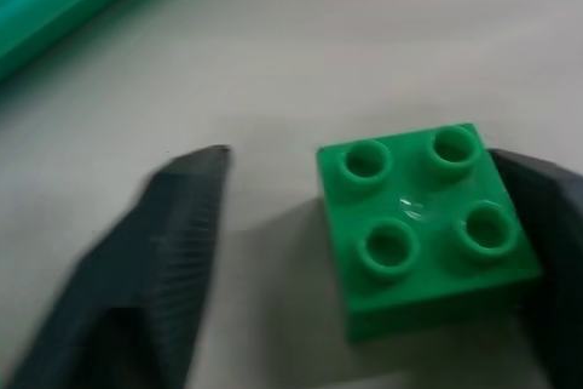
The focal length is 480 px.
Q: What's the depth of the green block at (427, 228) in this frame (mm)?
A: 79mm
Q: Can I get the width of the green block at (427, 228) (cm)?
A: 3.1cm
